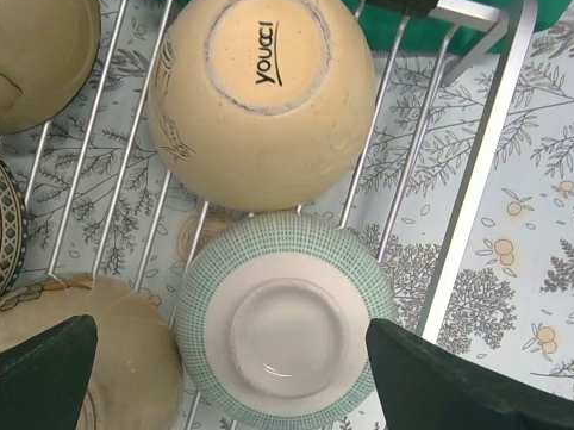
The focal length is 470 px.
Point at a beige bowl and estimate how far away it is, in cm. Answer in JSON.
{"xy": [261, 94], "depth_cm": 17.6}
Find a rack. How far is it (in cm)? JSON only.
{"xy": [512, 23], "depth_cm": 18.8}
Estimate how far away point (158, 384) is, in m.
0.216
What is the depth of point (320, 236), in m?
0.207
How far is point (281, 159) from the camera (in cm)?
19.2
